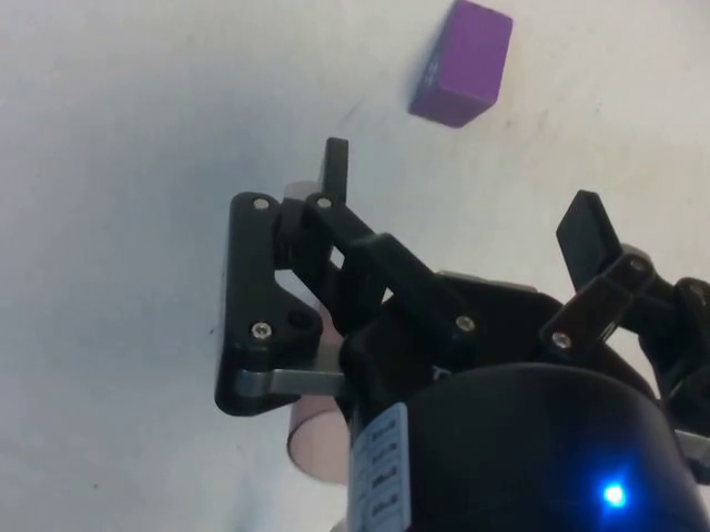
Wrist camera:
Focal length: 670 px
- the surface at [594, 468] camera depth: 10.4 cm.
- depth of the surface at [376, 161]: 35.4 cm.
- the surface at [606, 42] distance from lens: 31.5 cm.
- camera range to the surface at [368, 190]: 36.5 cm.
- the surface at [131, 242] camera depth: 38.6 cm.
